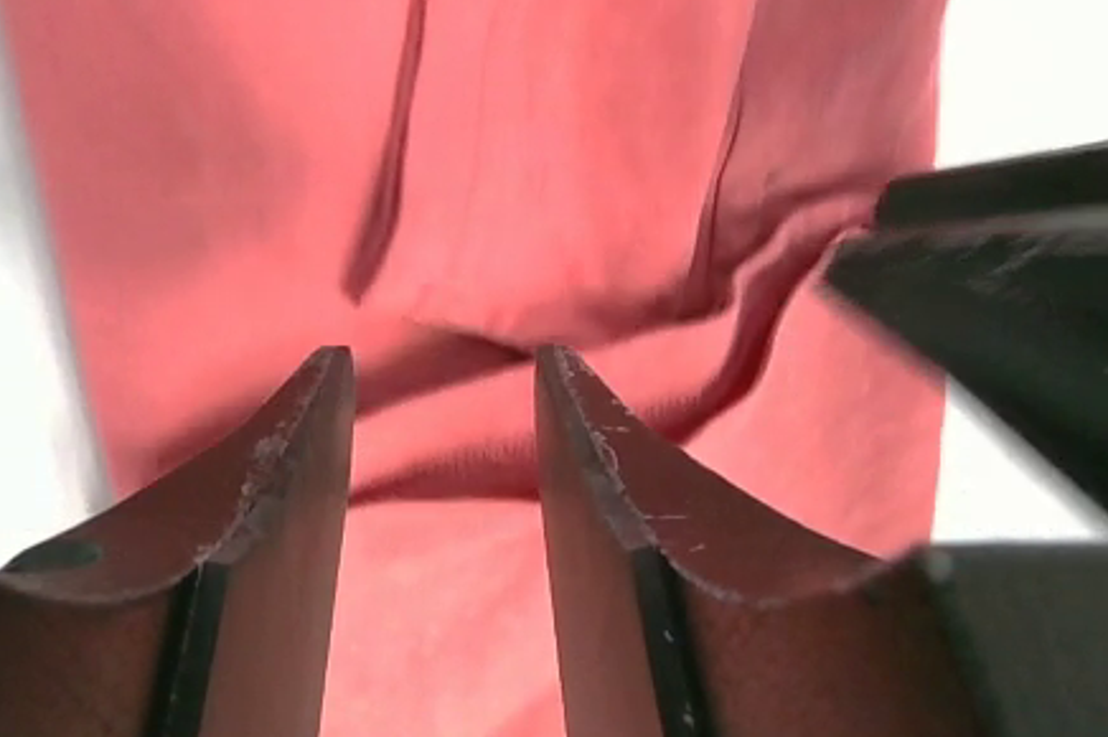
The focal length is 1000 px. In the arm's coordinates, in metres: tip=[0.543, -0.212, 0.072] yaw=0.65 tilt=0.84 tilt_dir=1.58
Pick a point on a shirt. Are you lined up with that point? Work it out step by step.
Shirt: pixel (468, 16)
Going straight down, the gripper lands at: (292, 280)
Offset right in the image ~ 0.041 m
Offset up in the image ~ 0.048 m
Image right, in the arm's axes = (cos(yaw), sin(yaw)) = (cos(0.65), sin(0.65)) = (0.796, 0.605)
Image up, in the arm's axes = (-sin(yaw), cos(yaw)) = (-0.605, 0.796)
Move = offset right * image right + offset up * image up = 0.041 * (0.796, 0.605) + 0.048 * (-0.605, 0.796) = (0.004, 0.063) m
Goal = tip + move = (0.543, -0.212) + (0.004, 0.063) = (0.547, -0.149) m
Distance to move = sqrt(0.004**2 + 0.063**2) = 0.063 m
Lined up (within 0.02 m)? 0.063 >= 0.02, so no
